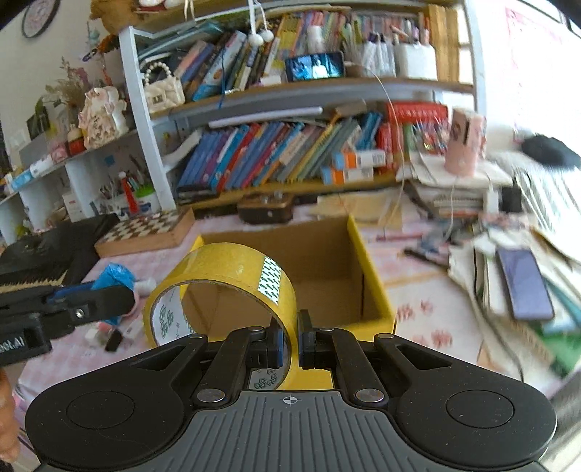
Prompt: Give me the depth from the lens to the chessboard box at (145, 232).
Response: 63.4 cm, roughly.

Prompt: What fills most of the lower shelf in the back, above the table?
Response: A row of books

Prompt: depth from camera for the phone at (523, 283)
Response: Approximately 28.9 cm.

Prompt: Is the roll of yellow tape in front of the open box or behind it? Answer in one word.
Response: Front

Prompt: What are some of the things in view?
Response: There are shelves of books, an open yellow box, a roll of tape, a checkered wooden box, a pink cup and lots of cables.

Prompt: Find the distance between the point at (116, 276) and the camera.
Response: Roughly 14.8 cm from the viewpoint.

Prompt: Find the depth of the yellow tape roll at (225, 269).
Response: 11.7 cm from the camera.

